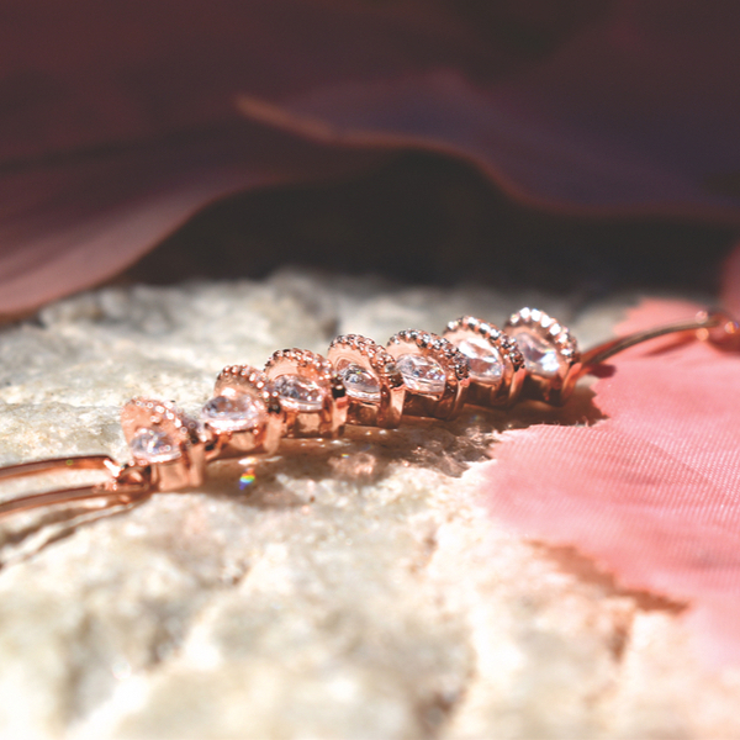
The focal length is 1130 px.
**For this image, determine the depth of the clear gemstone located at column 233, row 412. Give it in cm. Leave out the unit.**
6.9

